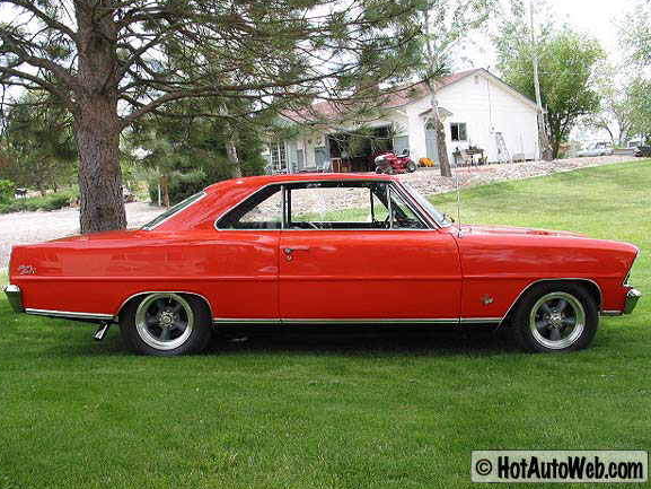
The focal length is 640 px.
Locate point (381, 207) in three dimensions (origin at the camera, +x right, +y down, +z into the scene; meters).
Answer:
(0.48, -0.32, 5.48)

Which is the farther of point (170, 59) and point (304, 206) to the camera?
point (170, 59)

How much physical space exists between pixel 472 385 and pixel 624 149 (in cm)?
4493

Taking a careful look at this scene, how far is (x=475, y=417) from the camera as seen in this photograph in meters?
3.76

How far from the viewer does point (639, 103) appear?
36625mm

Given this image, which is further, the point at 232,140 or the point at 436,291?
the point at 232,140

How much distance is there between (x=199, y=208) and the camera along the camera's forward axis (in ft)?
17.7

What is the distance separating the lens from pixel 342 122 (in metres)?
7.82

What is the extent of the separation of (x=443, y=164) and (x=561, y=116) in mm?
21598

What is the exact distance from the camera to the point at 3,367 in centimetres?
513

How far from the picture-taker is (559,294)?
5.19 meters

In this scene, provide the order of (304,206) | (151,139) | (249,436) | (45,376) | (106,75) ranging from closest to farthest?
1. (249,436)
2. (45,376)
3. (304,206)
4. (106,75)
5. (151,139)

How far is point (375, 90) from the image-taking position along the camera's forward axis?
733 centimetres

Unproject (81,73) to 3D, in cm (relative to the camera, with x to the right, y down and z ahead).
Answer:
(-291, -204, 763)

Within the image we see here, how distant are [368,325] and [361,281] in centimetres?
38

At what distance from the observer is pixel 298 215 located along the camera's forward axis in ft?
18.0

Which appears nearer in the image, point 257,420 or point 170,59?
point 257,420

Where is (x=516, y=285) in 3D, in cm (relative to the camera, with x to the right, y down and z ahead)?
(151, 32, 509)

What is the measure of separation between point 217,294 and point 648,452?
127 inches

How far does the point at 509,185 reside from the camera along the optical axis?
86.3 feet

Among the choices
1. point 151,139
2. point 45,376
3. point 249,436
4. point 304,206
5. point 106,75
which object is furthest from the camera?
point 151,139

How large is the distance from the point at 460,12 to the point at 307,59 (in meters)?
20.2

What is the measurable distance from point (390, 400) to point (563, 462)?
3.96 feet
